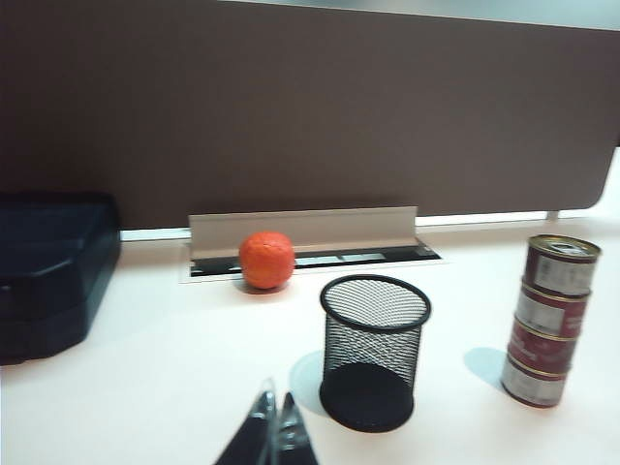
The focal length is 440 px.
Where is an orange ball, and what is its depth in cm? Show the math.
Position in the image: (265, 252)
Opposite edges: (262, 232), (273, 287)
Span in the image = sqrt((273 - 262)**2 + (287 - 232)**2) = 56 px
True span ~ 6.9 cm
Distance from the camera = focal length * true span / span in the image = 440 * 6.9 / 56 = 54.2 cm
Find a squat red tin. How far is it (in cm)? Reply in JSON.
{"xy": [545, 353], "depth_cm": 36.7}
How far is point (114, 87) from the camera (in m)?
0.584
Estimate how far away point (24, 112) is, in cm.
57.0
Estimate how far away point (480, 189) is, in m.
0.792
